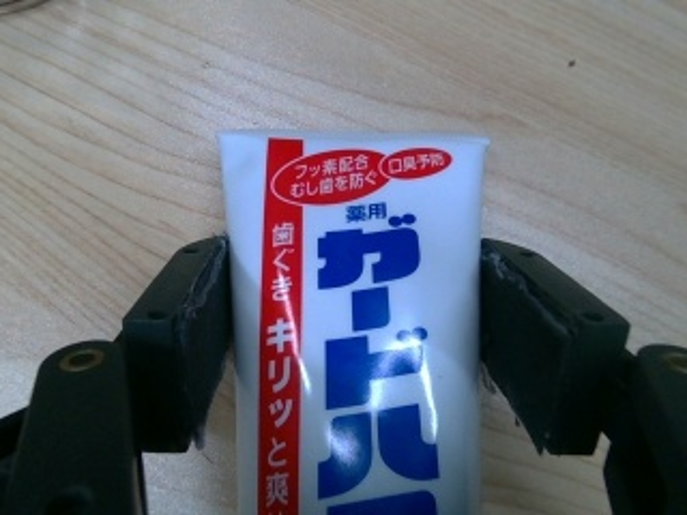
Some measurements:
Input: what is distance between the white toothpaste tube near (355, 215) and pixel (561, 483)
Report lengths in centimetres. A rough figure will do.
Output: ~8 centimeters.
Input: I'm checking: pixel (119, 477) further than 2 centimeters from the camera? Answer yes or no.
Output: Yes.
Input: For pixel (561, 483) and pixel (275, 297), which is farther from the camera?
Output: Pixel (561, 483).
Input: depth of pixel (18, 84)
Report lengths in centimetres. A rough figure will do.
Output: ~11 centimeters.
Input: closer to camera: pixel (574, 209) or pixel (250, 241)?
Output: Pixel (250, 241).
Input: I'd like the distance from the camera to the white toothpaste tube near (355, 215). Report lengths in centimetres. A rough figure will do.
Output: ~9 centimeters.
